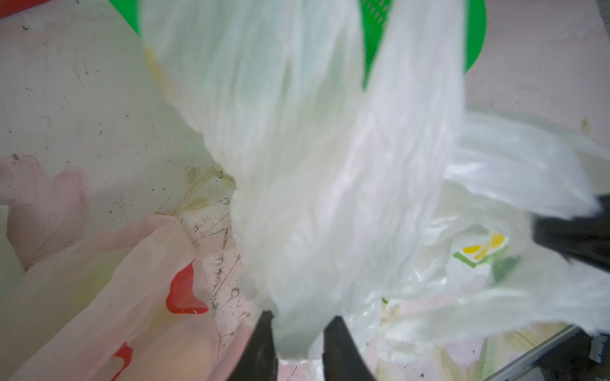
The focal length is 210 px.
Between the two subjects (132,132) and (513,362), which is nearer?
(132,132)

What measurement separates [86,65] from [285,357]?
0.329m

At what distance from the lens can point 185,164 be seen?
0.241 metres

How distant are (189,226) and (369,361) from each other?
0.258 metres

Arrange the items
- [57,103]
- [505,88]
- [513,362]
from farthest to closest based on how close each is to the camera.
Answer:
1. [505,88]
2. [513,362]
3. [57,103]

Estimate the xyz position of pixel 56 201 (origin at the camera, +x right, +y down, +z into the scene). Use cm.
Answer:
(-25.0, 1.5, 21.9)

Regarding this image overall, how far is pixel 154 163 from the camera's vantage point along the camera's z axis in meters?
0.236

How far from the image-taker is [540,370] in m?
0.293

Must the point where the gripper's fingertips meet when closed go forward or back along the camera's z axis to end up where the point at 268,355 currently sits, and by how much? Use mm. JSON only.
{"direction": "back", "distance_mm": 30}

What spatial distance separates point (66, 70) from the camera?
0.229m

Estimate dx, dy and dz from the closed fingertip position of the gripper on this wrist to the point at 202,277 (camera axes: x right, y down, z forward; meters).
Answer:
(-0.107, 0.045, 0.140)

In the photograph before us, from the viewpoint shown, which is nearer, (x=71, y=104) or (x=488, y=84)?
(x=71, y=104)

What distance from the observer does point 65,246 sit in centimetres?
21.7

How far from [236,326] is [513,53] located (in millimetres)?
528

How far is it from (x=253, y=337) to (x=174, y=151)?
0.227 m

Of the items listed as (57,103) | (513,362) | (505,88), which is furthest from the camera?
(505,88)

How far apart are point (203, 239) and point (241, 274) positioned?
0.183 feet

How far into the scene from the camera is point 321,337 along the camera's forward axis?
0.274 ft

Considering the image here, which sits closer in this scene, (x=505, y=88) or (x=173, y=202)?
(x=173, y=202)

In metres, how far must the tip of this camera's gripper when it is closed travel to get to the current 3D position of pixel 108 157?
0.258

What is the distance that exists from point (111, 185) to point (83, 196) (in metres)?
0.028

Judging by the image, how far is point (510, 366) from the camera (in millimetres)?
284

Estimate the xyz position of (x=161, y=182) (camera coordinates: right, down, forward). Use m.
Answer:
(-0.153, -0.003, 0.236)

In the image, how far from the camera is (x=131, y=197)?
0.230 metres

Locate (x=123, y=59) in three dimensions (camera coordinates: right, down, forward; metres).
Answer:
(-0.198, -0.132, 0.239)

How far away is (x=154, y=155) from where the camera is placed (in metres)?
0.237

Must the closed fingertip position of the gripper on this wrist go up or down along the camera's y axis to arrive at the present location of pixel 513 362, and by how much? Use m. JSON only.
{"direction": "down", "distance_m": 0.171}
